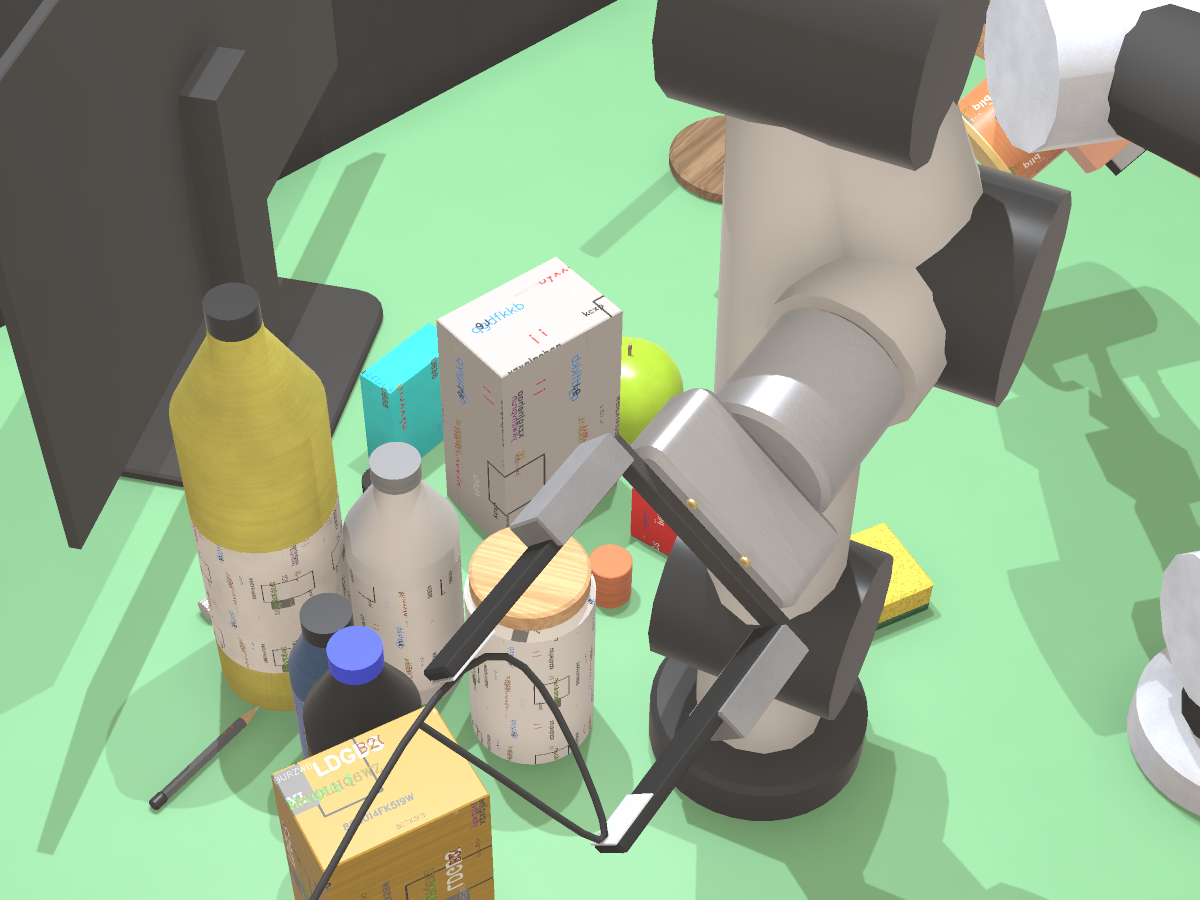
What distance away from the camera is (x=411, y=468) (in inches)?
43.66

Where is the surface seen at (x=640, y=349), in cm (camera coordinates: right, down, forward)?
(2.8, -7.1, 135.4)

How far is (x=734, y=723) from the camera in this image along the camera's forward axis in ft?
2.582

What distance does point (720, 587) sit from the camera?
107.3 centimetres

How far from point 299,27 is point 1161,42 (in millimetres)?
676

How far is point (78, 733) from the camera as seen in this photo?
1.210 metres

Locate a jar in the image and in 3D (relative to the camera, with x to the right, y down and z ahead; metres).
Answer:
(542, 643), at (-0.033, 0.111, 1.105)

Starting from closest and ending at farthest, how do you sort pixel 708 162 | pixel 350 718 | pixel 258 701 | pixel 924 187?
pixel 924 187 → pixel 350 718 → pixel 258 701 → pixel 708 162

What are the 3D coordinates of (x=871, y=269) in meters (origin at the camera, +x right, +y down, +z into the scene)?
(0.119, -0.079, 0.844)

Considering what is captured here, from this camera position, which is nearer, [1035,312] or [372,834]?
[1035,312]

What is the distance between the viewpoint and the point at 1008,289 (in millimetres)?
834

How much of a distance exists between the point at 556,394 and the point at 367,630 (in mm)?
263

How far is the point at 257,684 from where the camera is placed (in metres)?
1.207

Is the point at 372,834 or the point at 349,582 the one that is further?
the point at 349,582

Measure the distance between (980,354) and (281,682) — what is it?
54.3cm

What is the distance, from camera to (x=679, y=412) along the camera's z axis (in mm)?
802

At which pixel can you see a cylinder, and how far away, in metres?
(611, 575), 1.263 metres

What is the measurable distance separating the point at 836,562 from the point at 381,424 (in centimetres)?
40.9

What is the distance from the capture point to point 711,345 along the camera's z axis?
4.798 feet
